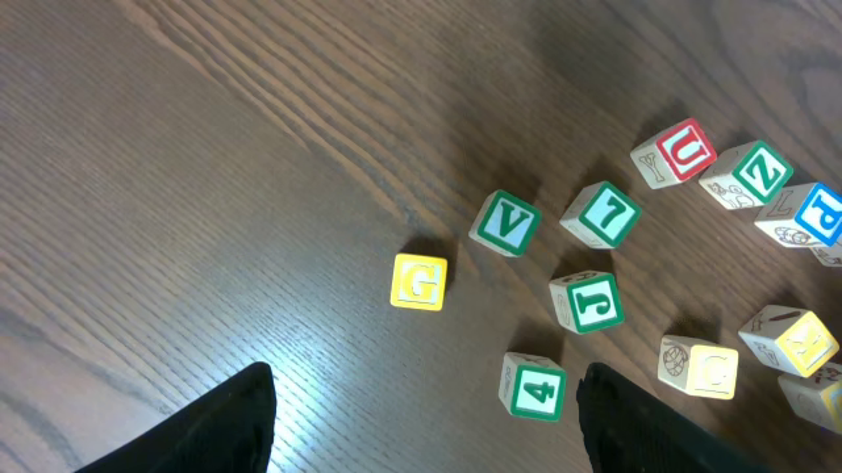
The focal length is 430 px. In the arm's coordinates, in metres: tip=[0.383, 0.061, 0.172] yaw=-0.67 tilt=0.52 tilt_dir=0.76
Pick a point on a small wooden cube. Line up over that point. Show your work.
Small wooden cube: pixel (533, 379)
Spot straight below the gripper: (402, 310)
Offset right in the image ≈ 0.076 m
Offset up in the image ≈ -0.039 m
Image right, in the arm's axes = (cos(yaw), sin(yaw)) = (cos(-0.67), sin(-0.67)) = (0.784, -0.621)
Image up, in the arm's axes = (-sin(yaw), cos(yaw)) = (0.621, 0.784)
Move = offset right × image right + offset up × image up = 0.076 × (0.784, -0.621) + (-0.039) × (0.621, 0.784) = (0.035, -0.078) m
New position = tip + move = (0.383, 0.061) + (0.035, -0.078) = (0.418, -0.017) m
Distance to move = √(0.035² + (-0.078)²) = 0.085 m
Already lined up (within 0.02 m)? 0.085 ≥ 0.02, so no
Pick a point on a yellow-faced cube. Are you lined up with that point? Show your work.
Yellow-faced cube: pixel (419, 276)
Spot straight below the gripper: (402, 310)
Offset right in the image ≈ 0.009 m
Offset up in the image ≈ 0.020 m
Image right, in the arm's axes = (cos(yaw), sin(yaw)) = (cos(-0.67), sin(-0.67)) = (0.784, -0.621)
Image up, in the arm's axes = (-sin(yaw), cos(yaw)) = (0.621, 0.784)
Move = offset right × image right + offset up × image up = 0.009 × (0.784, -0.621) + 0.020 × (0.621, 0.784) = (0.019, 0.010) m
New position = tip + move = (0.383, 0.061) + (0.019, 0.010) = (0.402, 0.071) m
Distance to move = √(0.019² + 0.010²) = 0.021 m
Lined up (within 0.02 m)? 0.021 ≥ 0.02, so no
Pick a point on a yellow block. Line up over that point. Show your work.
Yellow block: pixel (808, 343)
Spot straight below the gripper: (402, 310)
Offset right in the image ≈ 0.245 m
Offset up in the image ≈ -0.021 m
Image right, in the arm's axes = (cos(yaw), sin(yaw)) = (cos(-0.67), sin(-0.67)) = (0.784, -0.621)
Image up, in the arm's axes = (-sin(yaw), cos(yaw)) = (0.621, 0.784)
Move = offset right × image right + offset up × image up = 0.245 × (0.784, -0.621) + (-0.021) × (0.621, 0.784) = (0.179, -0.169) m
New position = tip + move = (0.383, 0.061) + (0.179, -0.169) = (0.562, -0.108) m
Distance to move = √(0.179² + (-0.169)²) = 0.246 m
Already lined up (within 0.02 m)? 0.246 ≥ 0.02, so no
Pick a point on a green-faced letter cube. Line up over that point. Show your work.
Green-faced letter cube: pixel (586, 294)
Spot straight below the gripper: (402, 310)
Offset right in the image ≈ 0.107 m
Offset up in the image ≈ 0.010 m
Image right, in the arm's axes = (cos(yaw), sin(yaw)) = (cos(-0.67), sin(-0.67)) = (0.784, -0.621)
Image up, in the arm's axes = (-sin(yaw), cos(yaw)) = (0.621, 0.784)
Move = offset right × image right + offset up × image up = 0.107 × (0.784, -0.621) + 0.010 × (0.621, 0.784) = (0.090, -0.059) m
New position = tip + move = (0.383, 0.061) + (0.090, -0.059) = (0.473, 0.002) m
Distance to move = √(0.090² + (-0.059)²) = 0.108 m
Already lined up (within 0.02 m)? 0.108 ≥ 0.02, so no
